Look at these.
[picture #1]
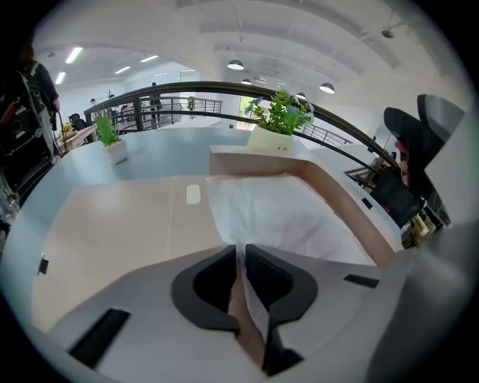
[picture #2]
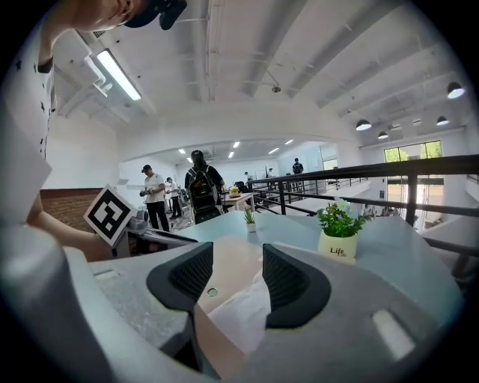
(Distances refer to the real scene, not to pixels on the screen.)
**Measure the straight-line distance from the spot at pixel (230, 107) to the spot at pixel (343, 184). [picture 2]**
576.4 cm

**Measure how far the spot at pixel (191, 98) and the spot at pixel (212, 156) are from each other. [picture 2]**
287.9 cm

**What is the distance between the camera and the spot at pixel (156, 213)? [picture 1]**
12.1 cm

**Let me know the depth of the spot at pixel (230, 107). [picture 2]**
284.2 cm

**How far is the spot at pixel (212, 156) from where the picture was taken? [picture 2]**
521.5 cm

